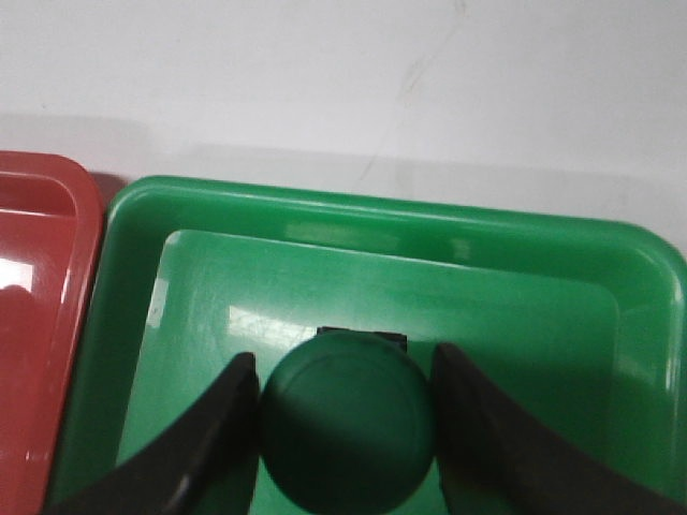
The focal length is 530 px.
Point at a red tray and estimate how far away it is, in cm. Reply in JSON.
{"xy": [50, 206], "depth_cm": 28.0}
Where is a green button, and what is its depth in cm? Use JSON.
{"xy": [347, 429], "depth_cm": 10.5}
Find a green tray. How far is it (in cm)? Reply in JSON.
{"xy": [566, 306], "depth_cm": 22.3}
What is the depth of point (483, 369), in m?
0.226
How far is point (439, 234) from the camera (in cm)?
21.9
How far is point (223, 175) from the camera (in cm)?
27.2
